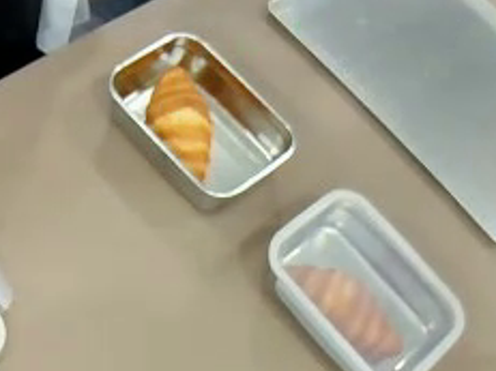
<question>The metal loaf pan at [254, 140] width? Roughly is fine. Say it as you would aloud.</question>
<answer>Nineteen centimetres.</answer>
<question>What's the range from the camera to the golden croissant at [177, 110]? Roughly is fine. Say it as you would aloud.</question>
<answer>Seventy-eight centimetres.</answer>
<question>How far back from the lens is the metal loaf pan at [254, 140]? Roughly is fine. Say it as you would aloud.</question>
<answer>Eighty-three centimetres.</answer>
